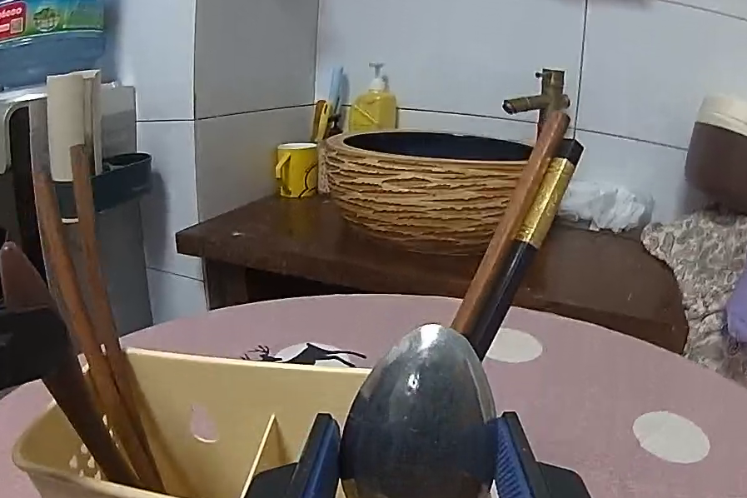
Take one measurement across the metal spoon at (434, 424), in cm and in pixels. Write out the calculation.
Actual size ≈ 3.5 cm
Edge pixels: (346, 419), (492, 428)
Size in pixels = √((492 − 346)² + (428 − 419)²) = 146 px
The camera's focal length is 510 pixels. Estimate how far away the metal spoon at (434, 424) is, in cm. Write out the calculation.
Distance from the camera = focal length × actual size ÷ size in pixels = 510 × 3.5 ÷ 146 = 12.2 cm
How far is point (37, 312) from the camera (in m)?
0.105
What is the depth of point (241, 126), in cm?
89.7
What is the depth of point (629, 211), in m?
0.909
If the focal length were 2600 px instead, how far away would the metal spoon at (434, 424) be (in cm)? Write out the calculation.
Distance from the camera = focal length × actual size ÷ size in pixels = 2600 × 3.5 ÷ 146 = 62.3 cm
